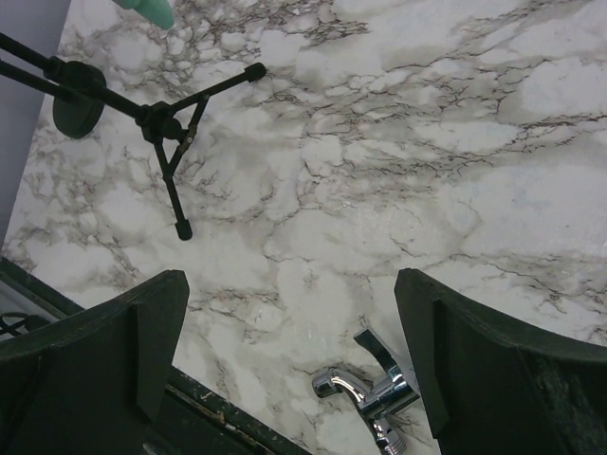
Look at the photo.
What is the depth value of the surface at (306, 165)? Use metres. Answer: It's roughly 0.354 metres from the lens.
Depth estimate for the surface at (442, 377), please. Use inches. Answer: It's about 4.0 inches away.
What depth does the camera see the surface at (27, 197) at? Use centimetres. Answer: Its depth is about 59.2 centimetres.
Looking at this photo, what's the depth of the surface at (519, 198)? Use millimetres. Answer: Somewhere near 267 millimetres.
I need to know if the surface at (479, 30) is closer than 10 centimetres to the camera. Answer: no
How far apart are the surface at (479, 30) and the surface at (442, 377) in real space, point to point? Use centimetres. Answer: roughly 29.7 centimetres
